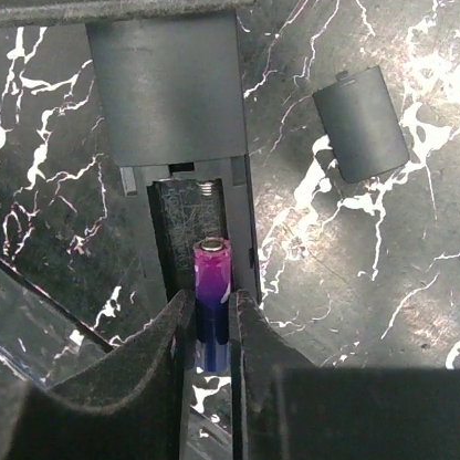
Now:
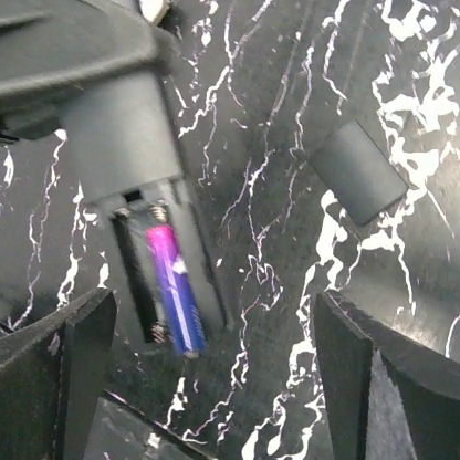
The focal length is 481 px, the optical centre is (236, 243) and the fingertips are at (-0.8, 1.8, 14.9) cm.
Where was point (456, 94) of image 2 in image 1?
out of view
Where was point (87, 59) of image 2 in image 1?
out of view
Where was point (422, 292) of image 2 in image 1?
[388, 262]
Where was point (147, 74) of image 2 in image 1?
[229, 22]
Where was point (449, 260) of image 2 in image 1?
[423, 239]
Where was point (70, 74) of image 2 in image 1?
[133, 8]
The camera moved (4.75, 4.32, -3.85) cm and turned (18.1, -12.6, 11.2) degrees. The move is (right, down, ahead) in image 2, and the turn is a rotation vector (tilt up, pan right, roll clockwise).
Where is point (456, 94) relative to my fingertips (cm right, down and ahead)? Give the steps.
Same point in image 1: out of view, so can't triangulate
Depth by eye ≈ 27.3 cm
Right of the camera = (x − centre x) × depth ÷ focal length = (456 − 236) × 27.3 ÷ 481 = 12.5 cm
Down from the camera = (y − centre y) × depth ÷ focal length = (94 − 243) × 27.3 ÷ 481 = -8.5 cm
From the fingertips = (right, down, depth) − fingertips = (12.5, -8.5, 27.3) − (-0.8, 1.8, 14.9) = (13.3, -10.3, 12.4) cm
If I closed now, would that point be between the fingertips? no
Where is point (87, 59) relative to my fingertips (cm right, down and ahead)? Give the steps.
Same point in image 1: out of view, so can't triangulate
Depth by eye ≈ 15.2 cm
Right of the camera = (x − centre x) × depth ÷ focal length = (87 − 236) × 15.2 ÷ 481 = -4.7 cm
Down from the camera = (y − centre y) × depth ÷ focal length = (59 − 243) × 15.2 ÷ 481 = -5.8 cm
From the fingertips = (right, down, depth) − fingertips = (-4.7, -5.8, 15.2) − (-0.8, 1.8, 14.9) = (-3.9, -7.6, 0.3) cm
If I closed now, would that point be between the fingertips? no
